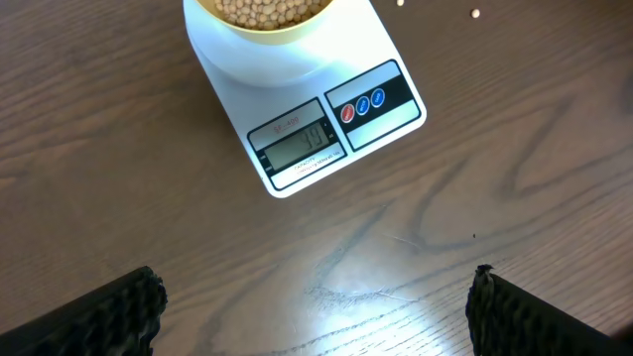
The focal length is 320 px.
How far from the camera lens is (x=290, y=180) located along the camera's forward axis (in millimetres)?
270

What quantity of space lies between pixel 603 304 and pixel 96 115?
482 millimetres

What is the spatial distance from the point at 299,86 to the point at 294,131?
37 millimetres

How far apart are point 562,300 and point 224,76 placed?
350 mm

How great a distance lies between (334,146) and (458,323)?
7.41 inches

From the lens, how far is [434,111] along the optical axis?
11.40 inches

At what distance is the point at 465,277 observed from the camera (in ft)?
0.919

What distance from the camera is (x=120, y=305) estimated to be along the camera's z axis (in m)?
0.080

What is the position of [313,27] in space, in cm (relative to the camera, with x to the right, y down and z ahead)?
(-0.3, -11.0, 23.4)

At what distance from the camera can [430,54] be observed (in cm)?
29.3

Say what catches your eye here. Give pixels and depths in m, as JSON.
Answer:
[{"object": "bare wooden table", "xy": [119, 178], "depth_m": 0.287}]

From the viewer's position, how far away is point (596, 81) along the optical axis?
291 mm

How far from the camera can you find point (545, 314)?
2.73 inches

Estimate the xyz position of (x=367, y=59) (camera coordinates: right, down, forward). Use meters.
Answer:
(0.043, -0.100, 0.270)

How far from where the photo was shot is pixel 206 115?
290 mm

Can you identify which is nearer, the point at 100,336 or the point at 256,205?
the point at 100,336

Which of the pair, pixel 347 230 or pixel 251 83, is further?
pixel 347 230
